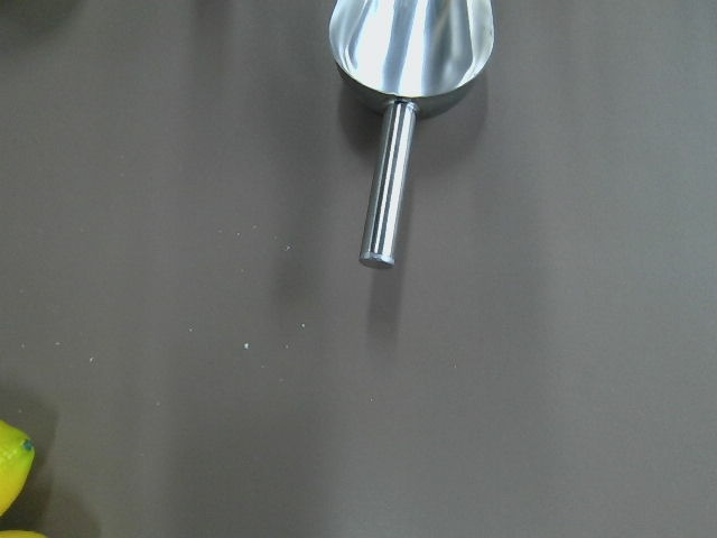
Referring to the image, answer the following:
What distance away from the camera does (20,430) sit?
0.32 metres

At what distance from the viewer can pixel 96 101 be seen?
0.35 m

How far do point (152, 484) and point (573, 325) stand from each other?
10.60 inches

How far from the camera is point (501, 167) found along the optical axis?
32.8cm

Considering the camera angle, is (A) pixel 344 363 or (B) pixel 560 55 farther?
(B) pixel 560 55

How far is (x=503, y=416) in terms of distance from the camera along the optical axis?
30.6 centimetres

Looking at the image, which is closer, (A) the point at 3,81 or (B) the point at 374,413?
(B) the point at 374,413

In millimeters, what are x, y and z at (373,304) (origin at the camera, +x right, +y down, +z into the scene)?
(8, 23, 319)

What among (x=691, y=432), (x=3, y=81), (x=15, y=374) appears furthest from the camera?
(x=3, y=81)

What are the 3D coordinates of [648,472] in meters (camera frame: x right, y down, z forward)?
(0.167, 0.119, 0.298)

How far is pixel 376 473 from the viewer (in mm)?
305

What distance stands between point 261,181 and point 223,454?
0.17m

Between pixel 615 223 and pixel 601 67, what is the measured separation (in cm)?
10.3

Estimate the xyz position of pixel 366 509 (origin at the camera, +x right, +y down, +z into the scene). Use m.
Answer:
(0.004, 0.141, 0.302)

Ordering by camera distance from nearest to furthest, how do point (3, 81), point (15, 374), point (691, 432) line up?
point (691, 432), point (15, 374), point (3, 81)

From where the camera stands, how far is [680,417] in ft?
0.99

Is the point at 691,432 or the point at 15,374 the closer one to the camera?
the point at 691,432

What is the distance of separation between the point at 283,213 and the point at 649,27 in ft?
0.88

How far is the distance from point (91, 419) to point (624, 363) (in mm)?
324

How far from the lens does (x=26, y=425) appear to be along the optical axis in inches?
12.49

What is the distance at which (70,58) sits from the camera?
351mm

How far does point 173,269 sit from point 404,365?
157 millimetres

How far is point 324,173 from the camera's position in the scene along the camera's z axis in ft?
1.09
